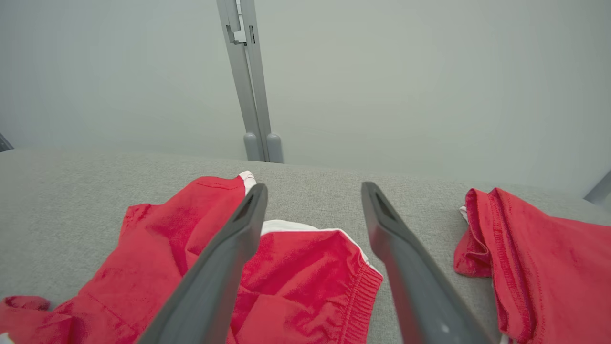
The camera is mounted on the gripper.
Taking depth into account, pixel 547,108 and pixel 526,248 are 20.4 inches apart.
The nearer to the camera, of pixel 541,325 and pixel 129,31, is pixel 541,325.
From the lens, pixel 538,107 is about 19.8 inches away.
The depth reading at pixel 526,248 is 7.2 inches.
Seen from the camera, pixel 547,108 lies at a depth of 19.7 inches.
